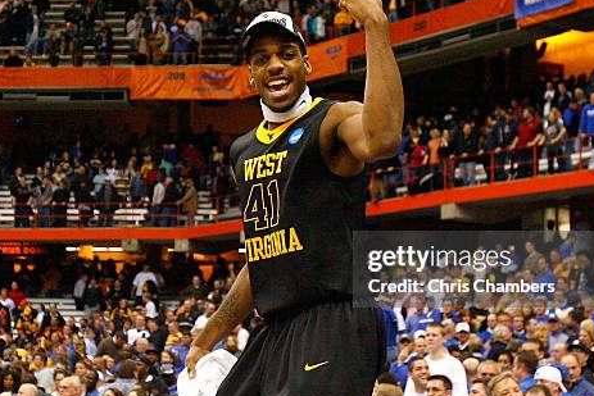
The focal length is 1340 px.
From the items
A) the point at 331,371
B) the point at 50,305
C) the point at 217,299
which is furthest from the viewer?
the point at 50,305

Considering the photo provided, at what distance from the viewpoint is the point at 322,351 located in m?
4.10

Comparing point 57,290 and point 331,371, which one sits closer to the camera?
point 331,371

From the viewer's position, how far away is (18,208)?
31.5 metres

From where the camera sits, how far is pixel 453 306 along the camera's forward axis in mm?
13987

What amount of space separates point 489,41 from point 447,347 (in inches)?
608

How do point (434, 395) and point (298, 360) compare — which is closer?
point (298, 360)

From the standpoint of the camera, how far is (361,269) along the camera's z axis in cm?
560

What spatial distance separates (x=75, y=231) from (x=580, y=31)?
40.7 ft

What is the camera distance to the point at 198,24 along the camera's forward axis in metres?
31.9

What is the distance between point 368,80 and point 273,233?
2.22 feet

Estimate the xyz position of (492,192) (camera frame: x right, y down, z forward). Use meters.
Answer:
(3.34, -0.09, 22.93)

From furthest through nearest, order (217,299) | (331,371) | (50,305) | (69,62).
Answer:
(69,62) → (50,305) → (217,299) → (331,371)

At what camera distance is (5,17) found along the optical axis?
3318 centimetres

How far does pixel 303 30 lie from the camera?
3007cm

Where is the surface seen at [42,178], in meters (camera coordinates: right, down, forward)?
(-6.04, -0.46, 31.70)

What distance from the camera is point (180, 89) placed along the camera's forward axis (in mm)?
32004

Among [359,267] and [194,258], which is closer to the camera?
[359,267]

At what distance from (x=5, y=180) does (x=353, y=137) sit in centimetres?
2983

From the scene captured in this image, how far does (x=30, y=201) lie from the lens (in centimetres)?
3153

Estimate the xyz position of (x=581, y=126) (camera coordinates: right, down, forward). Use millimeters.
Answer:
(4419, -1115, 20757)

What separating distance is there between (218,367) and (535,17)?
20.3 m

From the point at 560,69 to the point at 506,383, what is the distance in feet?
76.5
